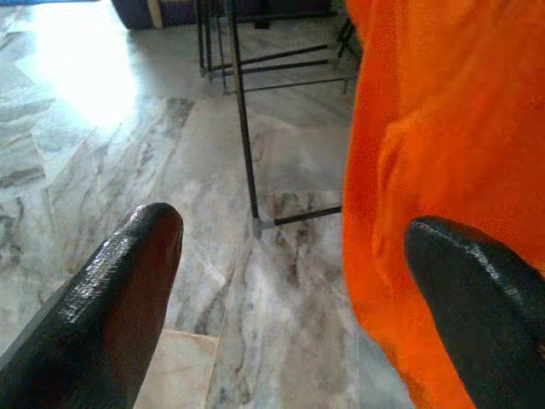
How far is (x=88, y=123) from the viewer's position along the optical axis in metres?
1.152

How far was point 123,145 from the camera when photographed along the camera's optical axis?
109.0 centimetres

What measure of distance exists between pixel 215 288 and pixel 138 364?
752 millimetres

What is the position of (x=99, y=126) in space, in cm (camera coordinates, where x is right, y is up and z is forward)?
(-58.5, 26.0, 114.4)

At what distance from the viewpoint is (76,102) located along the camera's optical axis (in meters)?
1.224

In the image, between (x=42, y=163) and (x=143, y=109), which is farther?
(x=143, y=109)

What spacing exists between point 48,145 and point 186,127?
428 millimetres

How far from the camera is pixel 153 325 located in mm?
78

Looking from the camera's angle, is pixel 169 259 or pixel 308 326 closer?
pixel 169 259

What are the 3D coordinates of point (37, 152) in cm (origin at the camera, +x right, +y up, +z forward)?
(-73.3, 16.1, 106.1)

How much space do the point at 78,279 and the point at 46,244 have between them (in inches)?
38.11

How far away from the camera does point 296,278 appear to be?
82.0cm

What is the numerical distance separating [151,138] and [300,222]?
566 mm

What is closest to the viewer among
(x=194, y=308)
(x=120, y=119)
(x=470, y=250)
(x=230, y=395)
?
(x=470, y=250)

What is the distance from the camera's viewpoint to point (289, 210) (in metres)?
0.939

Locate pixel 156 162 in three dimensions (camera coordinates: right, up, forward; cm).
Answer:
(-36.2, 13.0, 104.7)

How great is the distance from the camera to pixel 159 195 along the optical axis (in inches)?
38.08

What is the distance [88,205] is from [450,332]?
3.345 ft

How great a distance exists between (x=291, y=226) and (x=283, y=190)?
0.123 meters

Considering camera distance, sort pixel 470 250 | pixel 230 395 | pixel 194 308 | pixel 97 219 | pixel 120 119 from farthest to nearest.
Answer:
pixel 120 119 → pixel 97 219 → pixel 194 308 → pixel 230 395 → pixel 470 250

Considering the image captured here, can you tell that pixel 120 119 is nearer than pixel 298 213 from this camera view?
No

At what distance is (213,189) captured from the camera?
98.2 cm

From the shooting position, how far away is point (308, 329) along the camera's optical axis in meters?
0.747
